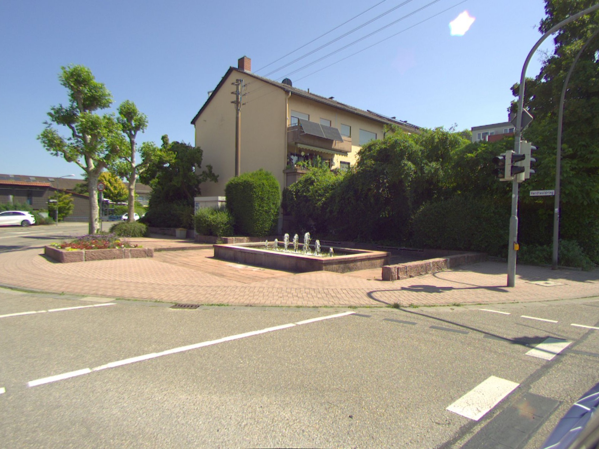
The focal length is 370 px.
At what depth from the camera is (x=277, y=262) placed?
1228 centimetres

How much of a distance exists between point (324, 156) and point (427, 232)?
14.0 m

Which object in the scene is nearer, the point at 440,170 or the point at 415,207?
the point at 440,170

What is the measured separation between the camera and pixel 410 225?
1726 cm

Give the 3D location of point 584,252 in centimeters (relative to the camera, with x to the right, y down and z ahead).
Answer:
(912, 85, 1221)

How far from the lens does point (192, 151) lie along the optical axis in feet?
86.0

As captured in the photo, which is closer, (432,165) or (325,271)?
(325,271)

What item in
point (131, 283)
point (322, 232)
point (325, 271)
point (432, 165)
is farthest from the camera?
point (322, 232)

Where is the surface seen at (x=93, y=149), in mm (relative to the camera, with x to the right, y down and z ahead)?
(-8793, -3063, 15551)

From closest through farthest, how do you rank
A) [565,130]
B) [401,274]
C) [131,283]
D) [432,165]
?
[131,283]
[401,274]
[565,130]
[432,165]

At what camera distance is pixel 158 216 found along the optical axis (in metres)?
28.4

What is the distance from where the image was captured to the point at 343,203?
17.8 meters

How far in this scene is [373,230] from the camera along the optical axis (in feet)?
56.7

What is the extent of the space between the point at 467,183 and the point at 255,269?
29.6 ft

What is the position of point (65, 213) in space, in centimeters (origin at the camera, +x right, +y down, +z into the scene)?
(-3043, -133, 4729)

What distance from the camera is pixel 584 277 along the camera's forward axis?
10103 millimetres

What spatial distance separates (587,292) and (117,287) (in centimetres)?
1024

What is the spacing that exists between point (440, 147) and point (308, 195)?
279 inches

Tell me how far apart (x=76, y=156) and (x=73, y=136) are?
178cm

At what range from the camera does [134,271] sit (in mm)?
9719

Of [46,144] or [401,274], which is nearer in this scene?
[401,274]

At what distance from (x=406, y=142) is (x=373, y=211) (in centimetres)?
324

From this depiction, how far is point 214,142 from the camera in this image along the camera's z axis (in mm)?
30106
